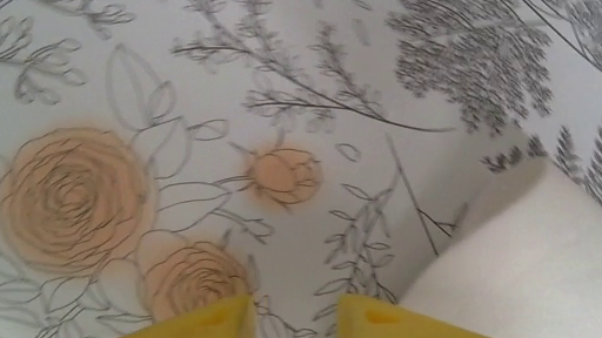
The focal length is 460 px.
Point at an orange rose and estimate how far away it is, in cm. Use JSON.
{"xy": [73, 202], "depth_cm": 11.9}
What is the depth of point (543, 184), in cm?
13.3
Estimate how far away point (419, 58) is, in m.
0.146
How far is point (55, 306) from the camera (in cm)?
11.3
